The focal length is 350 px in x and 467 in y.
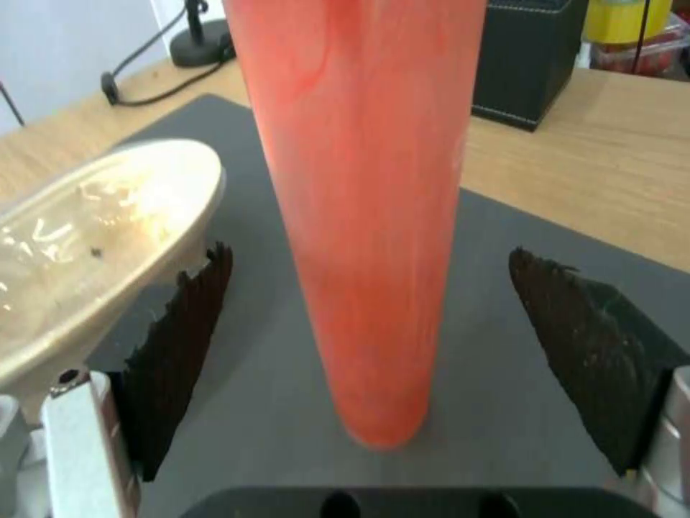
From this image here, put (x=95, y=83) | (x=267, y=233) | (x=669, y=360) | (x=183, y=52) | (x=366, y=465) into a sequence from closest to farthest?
(x=669, y=360)
(x=366, y=465)
(x=267, y=233)
(x=183, y=52)
(x=95, y=83)

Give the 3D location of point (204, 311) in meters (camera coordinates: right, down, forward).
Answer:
(-0.042, 0.012, 0.104)

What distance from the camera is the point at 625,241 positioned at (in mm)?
255

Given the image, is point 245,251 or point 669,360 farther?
point 245,251

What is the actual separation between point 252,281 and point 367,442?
0.447 ft

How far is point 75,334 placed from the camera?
169 mm

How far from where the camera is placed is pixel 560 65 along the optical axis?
1.184ft

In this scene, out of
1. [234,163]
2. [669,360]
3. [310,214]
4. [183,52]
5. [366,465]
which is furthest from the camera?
[183,52]

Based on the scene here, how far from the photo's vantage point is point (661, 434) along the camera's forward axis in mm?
71

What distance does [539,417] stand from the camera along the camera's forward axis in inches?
7.33

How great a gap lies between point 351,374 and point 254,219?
7.90 inches

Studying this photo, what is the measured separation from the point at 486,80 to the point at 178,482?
14.95 inches

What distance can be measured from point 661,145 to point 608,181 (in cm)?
7.5

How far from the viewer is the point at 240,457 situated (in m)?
0.19

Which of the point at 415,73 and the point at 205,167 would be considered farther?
the point at 205,167

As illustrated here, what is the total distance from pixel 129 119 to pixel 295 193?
1.679 feet

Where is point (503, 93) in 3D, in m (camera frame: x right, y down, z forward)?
(0.165, -0.129, 0.364)

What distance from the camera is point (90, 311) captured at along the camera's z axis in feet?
0.56

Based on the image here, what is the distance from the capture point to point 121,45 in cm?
95.5

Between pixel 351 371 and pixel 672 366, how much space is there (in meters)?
0.10

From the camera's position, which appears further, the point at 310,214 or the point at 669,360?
the point at 310,214

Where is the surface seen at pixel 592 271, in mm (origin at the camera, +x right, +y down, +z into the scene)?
(170, 7, 239)

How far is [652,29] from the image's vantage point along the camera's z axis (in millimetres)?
567
